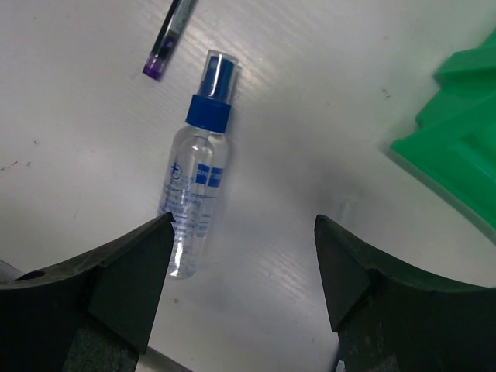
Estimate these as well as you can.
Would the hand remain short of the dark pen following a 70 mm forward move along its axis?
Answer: Yes
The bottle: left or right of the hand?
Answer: Left
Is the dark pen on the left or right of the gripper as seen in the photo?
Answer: Left
